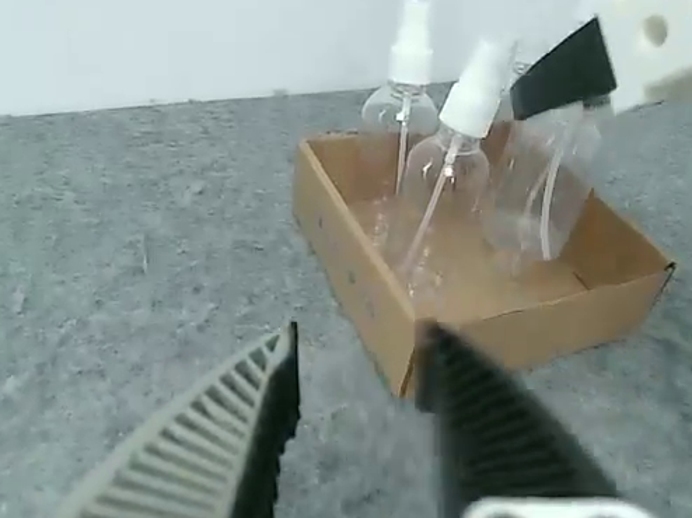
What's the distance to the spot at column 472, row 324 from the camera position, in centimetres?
27.5 cm.

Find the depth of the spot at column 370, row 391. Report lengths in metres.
0.303 m.

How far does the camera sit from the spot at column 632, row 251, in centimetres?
34.1 cm.

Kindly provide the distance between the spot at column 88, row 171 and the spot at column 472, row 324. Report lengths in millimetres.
269 mm.

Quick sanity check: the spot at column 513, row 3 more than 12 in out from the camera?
Yes.

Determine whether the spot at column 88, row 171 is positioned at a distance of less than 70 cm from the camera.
Yes.

